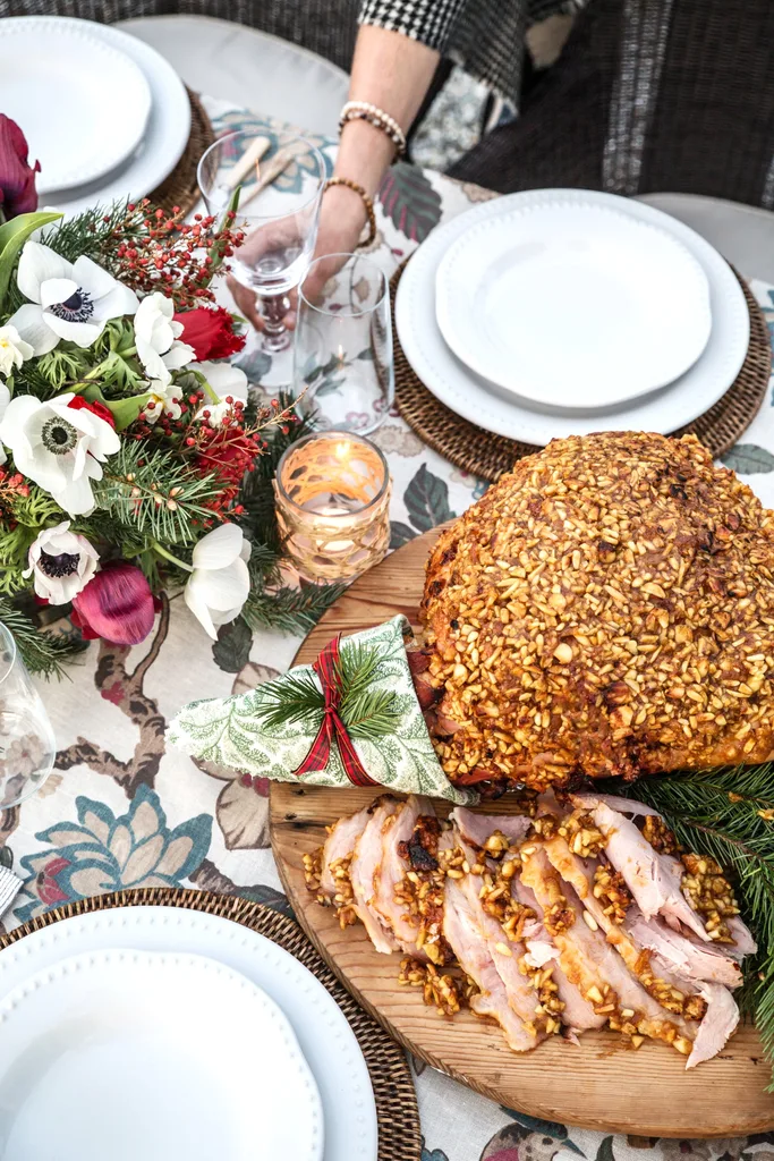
Set the gripper width for the crystal glass at 268,220: how wide is it? (in meters)
=> 0.083 metres
Tell me the actual length of the stacked white plate at 573,319. (in meters)
=> 0.277 metres
What size is the crystal glass at 268,220 along its longest edge? (in meters)
=> 0.194 metres
Estimate which is larger: the white dinner plate at 545,420 or the folded napkin at 323,726.
=> the white dinner plate
Out of the white dinner plate at 545,420 and the sliced ham slice at 595,954, which is closer in?
=> the sliced ham slice
